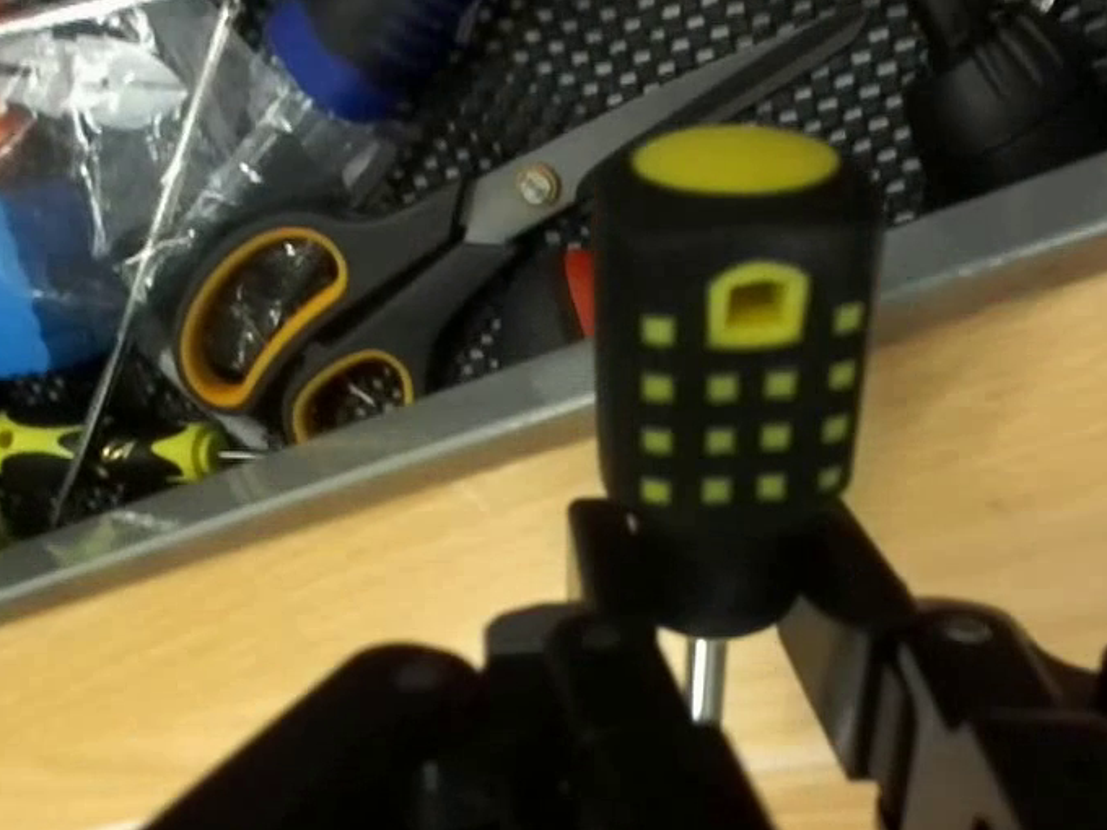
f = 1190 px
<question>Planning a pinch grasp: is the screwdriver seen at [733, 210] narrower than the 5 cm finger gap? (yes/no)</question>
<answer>Yes</answer>
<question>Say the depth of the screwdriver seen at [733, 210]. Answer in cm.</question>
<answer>I'd estimate 12.5 cm.</answer>
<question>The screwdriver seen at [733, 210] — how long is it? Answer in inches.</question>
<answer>About 2.4 in, I think.</answer>
